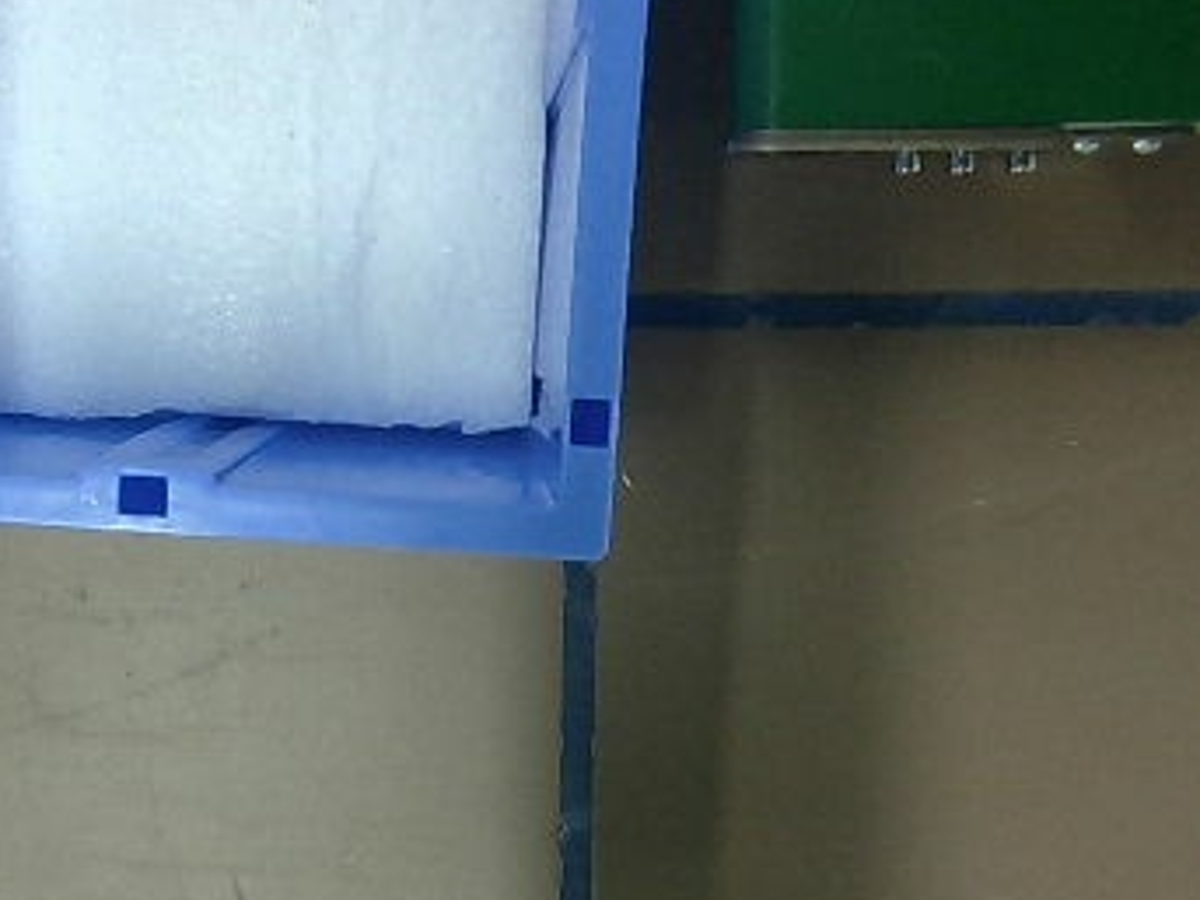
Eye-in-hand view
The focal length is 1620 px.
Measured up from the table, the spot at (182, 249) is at 3.4 cm.
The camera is 48.5 cm above the table.
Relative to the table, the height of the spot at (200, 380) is 3.4 cm.
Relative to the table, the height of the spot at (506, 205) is 3.5 cm.
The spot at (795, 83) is 7.3 cm above the table.
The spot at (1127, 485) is 0.0 cm above the table.
